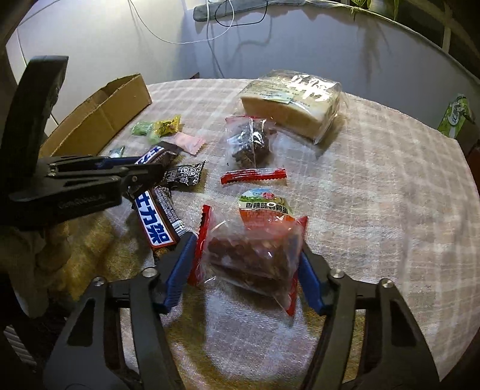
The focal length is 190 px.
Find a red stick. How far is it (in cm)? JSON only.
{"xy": [253, 175], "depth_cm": 15.7}
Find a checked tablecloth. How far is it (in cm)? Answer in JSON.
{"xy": [375, 195], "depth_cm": 13.5}
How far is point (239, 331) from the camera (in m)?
0.092
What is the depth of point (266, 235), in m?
0.097
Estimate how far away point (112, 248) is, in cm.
13.3
